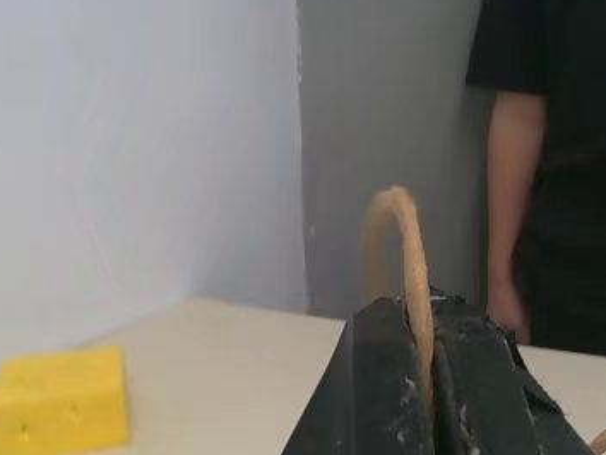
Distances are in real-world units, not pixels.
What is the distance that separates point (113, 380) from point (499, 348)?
50.7cm

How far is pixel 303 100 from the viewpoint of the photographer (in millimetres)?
1064

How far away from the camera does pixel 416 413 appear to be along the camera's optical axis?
0.06m

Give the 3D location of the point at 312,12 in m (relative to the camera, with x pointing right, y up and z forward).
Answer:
(0.016, 0.318, 1.019)

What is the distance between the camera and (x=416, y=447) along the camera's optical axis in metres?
0.06

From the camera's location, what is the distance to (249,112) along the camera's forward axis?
3.131ft

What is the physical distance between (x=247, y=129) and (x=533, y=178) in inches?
15.58

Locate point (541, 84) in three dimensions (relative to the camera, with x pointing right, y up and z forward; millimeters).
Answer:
(303, 181, 841)

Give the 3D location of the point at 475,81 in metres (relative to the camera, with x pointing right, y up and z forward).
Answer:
(0.228, 0.194, 0.888)

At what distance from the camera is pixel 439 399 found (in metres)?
0.07

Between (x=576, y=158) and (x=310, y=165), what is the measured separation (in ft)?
1.40

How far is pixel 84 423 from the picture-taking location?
518mm

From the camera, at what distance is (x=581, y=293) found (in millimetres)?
831

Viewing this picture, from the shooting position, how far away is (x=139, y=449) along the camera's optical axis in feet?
1.71

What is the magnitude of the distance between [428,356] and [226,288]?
2.965 ft

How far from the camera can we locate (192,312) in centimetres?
84.1
